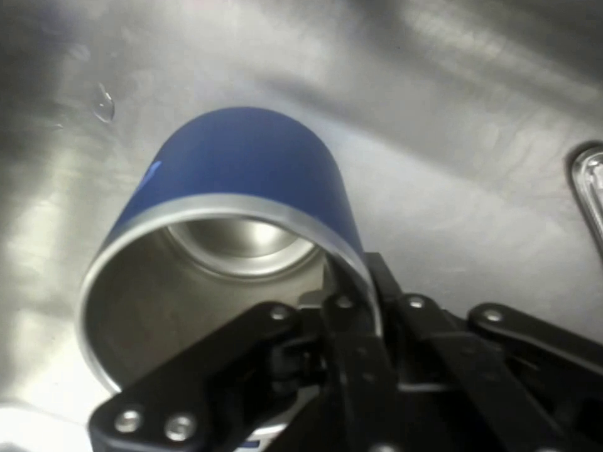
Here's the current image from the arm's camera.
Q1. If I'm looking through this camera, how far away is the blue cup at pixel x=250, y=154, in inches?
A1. roughly 5.7 inches

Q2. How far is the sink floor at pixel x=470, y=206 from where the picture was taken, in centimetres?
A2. roughly 26.0 centimetres

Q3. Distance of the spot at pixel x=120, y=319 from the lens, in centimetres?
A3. roughly 16.2 centimetres

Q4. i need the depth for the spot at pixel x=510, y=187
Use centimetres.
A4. roughly 25.3 centimetres

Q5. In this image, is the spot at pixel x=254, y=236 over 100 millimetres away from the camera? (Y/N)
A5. Y

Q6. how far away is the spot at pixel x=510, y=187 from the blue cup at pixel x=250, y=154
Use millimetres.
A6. roughly 167 millimetres

